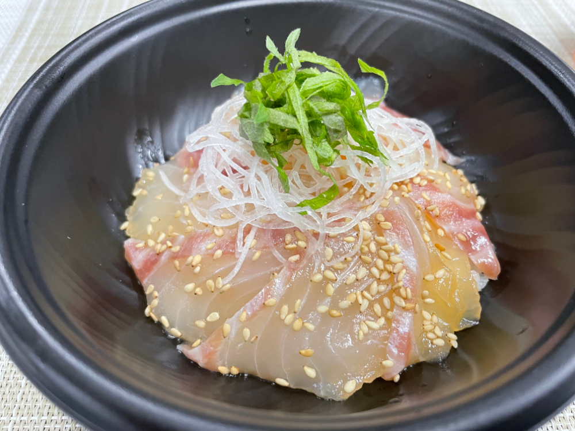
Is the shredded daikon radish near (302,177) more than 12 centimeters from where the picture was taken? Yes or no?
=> Yes.
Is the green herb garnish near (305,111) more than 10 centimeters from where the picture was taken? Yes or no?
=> Yes.
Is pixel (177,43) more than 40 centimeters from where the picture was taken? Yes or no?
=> No.
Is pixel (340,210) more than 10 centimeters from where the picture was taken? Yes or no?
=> Yes.
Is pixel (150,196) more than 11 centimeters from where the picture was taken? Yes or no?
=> Yes.
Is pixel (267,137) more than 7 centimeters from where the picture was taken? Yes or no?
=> Yes.
